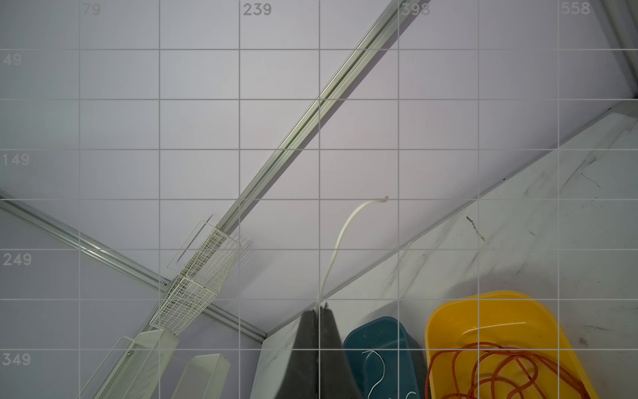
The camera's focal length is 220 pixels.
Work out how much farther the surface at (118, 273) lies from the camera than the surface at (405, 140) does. 260 mm
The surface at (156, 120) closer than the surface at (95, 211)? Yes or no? yes
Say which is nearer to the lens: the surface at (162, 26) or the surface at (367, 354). the surface at (162, 26)
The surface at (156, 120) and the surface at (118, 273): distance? 548 mm
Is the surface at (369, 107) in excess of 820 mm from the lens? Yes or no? no
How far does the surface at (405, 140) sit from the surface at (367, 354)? 431 mm
